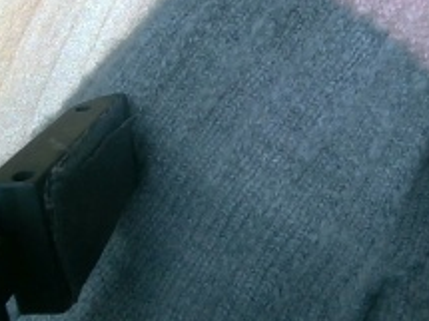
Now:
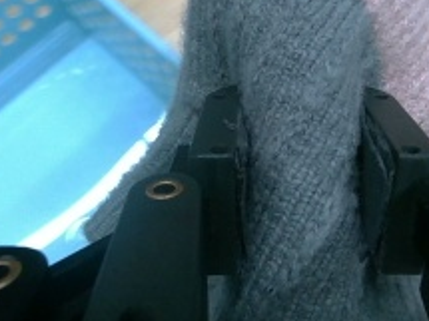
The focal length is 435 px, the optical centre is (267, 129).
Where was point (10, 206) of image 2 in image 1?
out of view
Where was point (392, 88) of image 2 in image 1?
moved
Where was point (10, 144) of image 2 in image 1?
out of view
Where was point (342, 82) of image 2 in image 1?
moved
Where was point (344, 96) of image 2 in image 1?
moved
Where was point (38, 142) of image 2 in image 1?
out of view
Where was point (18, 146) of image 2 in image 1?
out of view
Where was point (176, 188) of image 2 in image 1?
on the gripper
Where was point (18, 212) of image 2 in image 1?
out of view
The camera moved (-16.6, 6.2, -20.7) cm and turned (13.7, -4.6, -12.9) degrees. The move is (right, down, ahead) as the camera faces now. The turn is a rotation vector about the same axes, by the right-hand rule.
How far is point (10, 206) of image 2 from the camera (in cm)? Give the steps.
Match in image 1: out of view, so can't triangulate
Depth by eye: about 28.0 cm
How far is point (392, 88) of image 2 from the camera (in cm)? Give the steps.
Match in image 1: it moved, so can't triangulate
Depth by eye: about 11.6 cm
